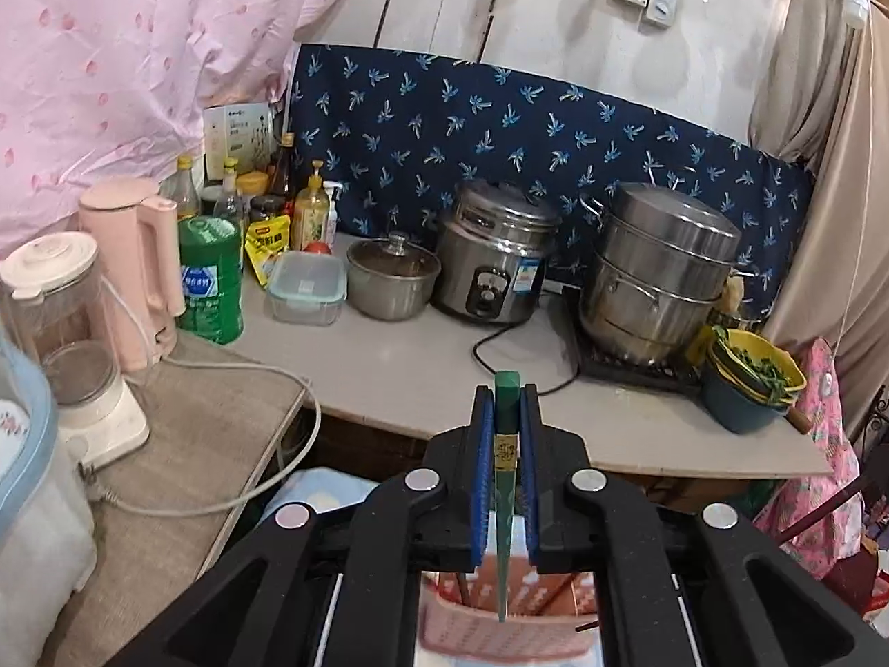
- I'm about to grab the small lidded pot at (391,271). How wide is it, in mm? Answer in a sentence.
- The true width of the small lidded pot at (391,271) is 173 millimeters.
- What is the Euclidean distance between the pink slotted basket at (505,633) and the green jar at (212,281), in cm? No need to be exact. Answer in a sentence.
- As the crow flies, the pink slotted basket at (505,633) to the green jar at (212,281) is 59 centimeters.
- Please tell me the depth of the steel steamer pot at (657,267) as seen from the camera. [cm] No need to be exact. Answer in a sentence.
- The camera sees the steel steamer pot at (657,267) at a depth of 72 centimeters.
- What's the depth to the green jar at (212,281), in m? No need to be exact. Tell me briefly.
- The green jar at (212,281) sits 0.52 meters from the camera.
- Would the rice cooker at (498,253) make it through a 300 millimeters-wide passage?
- Yep
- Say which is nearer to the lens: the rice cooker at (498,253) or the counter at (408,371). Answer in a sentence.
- Depth-wise, of the rice cooker at (498,253) and the counter at (408,371), the nearer is the counter.
